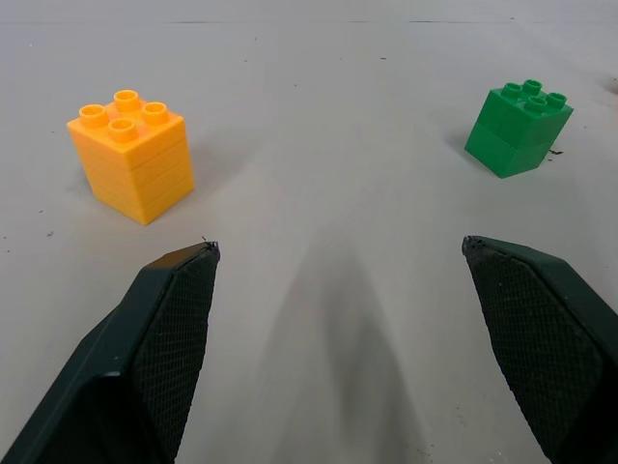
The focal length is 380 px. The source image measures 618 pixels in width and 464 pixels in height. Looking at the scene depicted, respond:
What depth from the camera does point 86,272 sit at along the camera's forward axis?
147mm

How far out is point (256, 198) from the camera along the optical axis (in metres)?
0.183

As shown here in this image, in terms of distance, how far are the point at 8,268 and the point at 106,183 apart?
48mm

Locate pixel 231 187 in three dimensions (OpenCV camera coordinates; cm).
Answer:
(-3.8, -2.3, 18.8)

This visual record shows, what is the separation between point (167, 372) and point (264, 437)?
56 millimetres

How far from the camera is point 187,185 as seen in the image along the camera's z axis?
0.571 feet

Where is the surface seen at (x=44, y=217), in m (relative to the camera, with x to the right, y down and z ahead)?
(-0.115, -0.006, 0.163)

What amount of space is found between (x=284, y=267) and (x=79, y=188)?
0.349ft

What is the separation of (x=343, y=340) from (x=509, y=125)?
14.5cm

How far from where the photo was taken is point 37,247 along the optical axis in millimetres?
152

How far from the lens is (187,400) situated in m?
0.074

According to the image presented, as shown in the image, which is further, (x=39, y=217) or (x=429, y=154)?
(x=429, y=154)

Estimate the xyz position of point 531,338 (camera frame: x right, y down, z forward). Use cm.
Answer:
(4.2, 2.0, 7.1)

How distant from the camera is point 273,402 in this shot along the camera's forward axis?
116mm

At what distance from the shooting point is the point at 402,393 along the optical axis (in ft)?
0.399

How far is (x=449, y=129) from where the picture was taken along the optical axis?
0.811ft

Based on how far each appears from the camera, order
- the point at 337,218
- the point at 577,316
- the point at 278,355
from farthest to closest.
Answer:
1. the point at 337,218
2. the point at 278,355
3. the point at 577,316

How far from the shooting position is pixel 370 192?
19.4cm

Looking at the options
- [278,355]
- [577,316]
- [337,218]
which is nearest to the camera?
[577,316]

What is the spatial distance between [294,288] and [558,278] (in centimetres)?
9.4

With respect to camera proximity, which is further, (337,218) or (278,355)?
(337,218)

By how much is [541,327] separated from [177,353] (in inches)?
2.63
